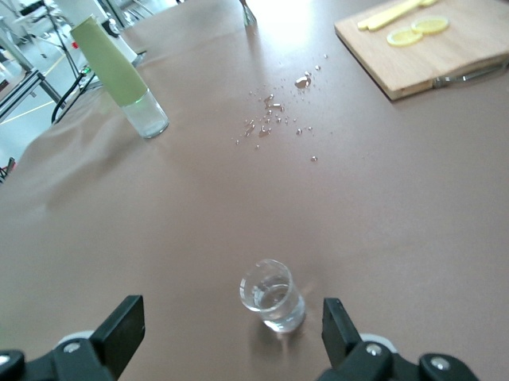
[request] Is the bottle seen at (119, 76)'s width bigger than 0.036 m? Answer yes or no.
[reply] yes
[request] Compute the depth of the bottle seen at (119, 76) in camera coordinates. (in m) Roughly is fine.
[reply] 0.58 m
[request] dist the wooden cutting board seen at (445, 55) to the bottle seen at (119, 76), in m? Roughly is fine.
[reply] 0.56 m
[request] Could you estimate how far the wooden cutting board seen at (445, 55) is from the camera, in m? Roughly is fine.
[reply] 0.47 m
